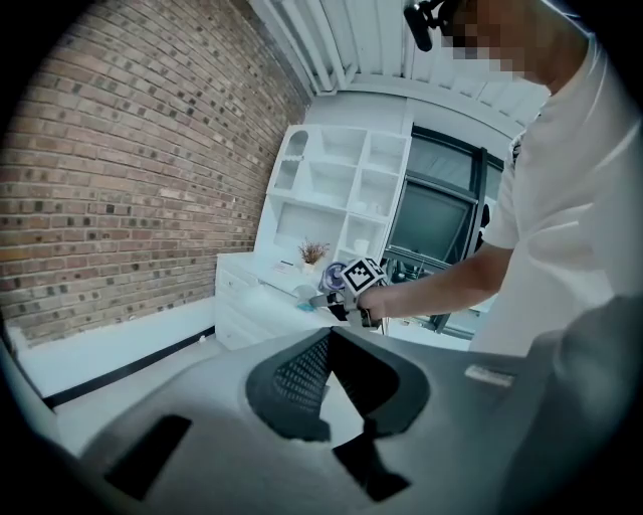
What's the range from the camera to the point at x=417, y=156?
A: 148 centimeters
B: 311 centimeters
A

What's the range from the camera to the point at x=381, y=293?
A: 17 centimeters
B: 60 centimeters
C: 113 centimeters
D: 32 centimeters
D

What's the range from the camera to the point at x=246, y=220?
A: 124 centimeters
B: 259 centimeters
A

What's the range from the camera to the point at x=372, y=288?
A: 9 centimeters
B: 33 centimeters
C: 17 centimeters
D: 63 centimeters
B

